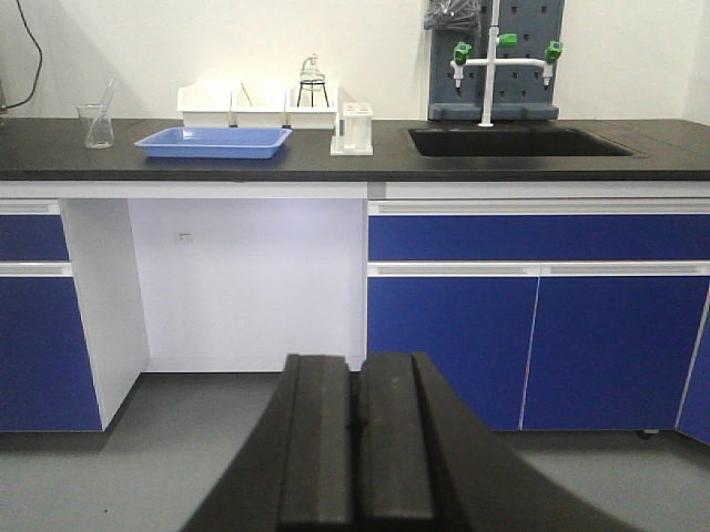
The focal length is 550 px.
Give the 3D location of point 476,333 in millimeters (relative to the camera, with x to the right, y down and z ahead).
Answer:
(283, 195, 1305)

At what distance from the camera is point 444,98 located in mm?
1797

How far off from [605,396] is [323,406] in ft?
4.777

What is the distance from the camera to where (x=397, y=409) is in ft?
0.312

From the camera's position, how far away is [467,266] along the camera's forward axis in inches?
49.09

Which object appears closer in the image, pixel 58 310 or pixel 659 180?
pixel 659 180

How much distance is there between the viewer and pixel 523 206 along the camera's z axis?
120.0cm

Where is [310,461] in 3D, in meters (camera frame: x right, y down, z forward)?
(-0.007, 0.031, 0.081)

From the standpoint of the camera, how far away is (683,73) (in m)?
1.800

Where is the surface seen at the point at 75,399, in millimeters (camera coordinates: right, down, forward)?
(-694, 369, 1378)

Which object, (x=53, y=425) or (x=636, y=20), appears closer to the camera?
(x=53, y=425)

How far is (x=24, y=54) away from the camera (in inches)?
70.04

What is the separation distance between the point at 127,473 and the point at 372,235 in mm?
860

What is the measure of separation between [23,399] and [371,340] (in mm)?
864

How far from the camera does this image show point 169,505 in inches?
50.83

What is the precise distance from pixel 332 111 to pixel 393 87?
1.002 feet

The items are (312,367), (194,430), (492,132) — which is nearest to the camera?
(312,367)

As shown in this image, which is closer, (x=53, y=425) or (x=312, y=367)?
(x=312, y=367)

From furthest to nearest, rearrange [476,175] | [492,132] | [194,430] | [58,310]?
1. [492,132]
2. [194,430]
3. [58,310]
4. [476,175]

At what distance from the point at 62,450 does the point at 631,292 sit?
1.478 metres

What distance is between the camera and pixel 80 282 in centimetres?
129.3

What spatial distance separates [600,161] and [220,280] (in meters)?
1.079

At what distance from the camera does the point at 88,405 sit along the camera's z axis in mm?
1388
